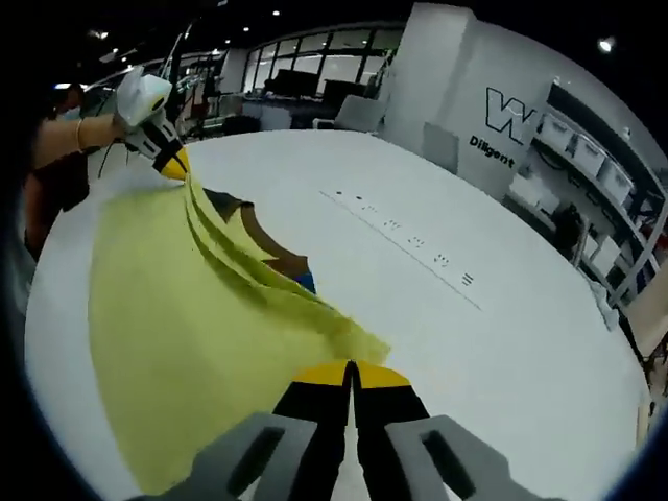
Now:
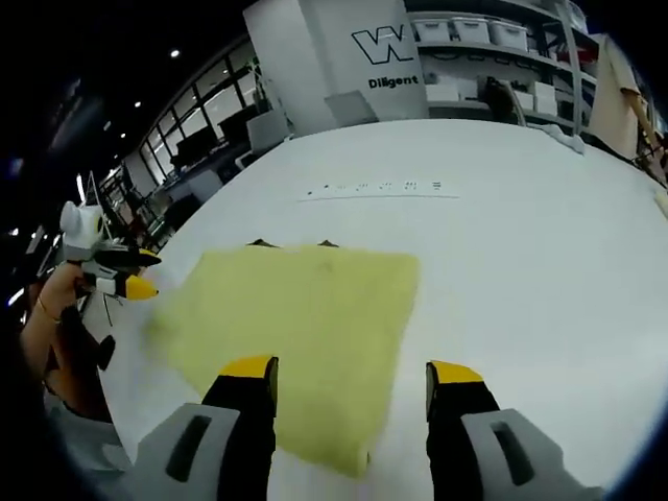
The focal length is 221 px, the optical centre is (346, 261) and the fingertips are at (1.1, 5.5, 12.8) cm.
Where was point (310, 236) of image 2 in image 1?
[296, 238]
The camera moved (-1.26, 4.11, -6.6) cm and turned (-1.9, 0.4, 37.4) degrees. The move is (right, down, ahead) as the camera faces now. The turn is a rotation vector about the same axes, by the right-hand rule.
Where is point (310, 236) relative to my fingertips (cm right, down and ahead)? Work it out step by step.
Same point in image 1: (296, 238)
Lens distortion: small
With the camera's turn undone = (296, 238) rotated by (1.9, -0.4, -37.4) degrees = (288, 267)
Disparity in y = 267 − 236 = 31 px
Pixels from centre = 267 − 261 = 6 px
Depth = (focal length × move down − pixels from centre × move ahead) ÷ disparity = (221 × 4.11 − 6 × (-6.6)) ÷ 31 = (908.31 − (-39.6)) ÷ 31 = 947.91 ÷ 31 = 30.6 cm
Right of the camera ≈ -5.1 cm
Down from the camera ≈ -3.6 cm
From the fingertips = (right, down, depth) − fingertips = (-5.1, -3.6, 30.6) − (1.1, 5.5, 12.8) = (-6.2, -9.1, 17.8) cm
Between the fingers? no
